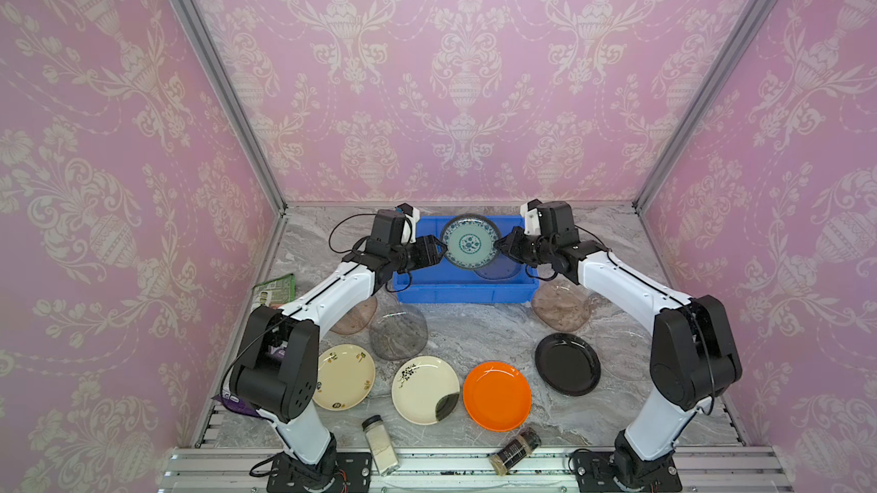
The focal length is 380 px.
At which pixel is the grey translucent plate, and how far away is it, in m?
(398, 331), 0.956 m
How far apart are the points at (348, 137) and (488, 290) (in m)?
0.587
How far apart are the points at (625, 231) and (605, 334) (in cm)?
37.9
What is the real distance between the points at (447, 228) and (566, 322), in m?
0.392
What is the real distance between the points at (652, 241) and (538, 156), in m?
0.465
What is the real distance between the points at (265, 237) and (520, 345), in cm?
84.8
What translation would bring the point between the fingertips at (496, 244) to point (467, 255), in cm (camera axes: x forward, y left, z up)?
-0.5, 7.1, -2.7
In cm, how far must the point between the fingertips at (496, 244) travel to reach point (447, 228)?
12.8
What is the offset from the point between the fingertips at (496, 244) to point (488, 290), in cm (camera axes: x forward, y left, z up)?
5.8, 1.1, -12.0
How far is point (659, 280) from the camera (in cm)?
105.2
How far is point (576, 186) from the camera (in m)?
1.226
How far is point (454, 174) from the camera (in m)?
1.180
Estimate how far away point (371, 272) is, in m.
0.645
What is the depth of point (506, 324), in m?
0.966
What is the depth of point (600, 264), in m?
0.627
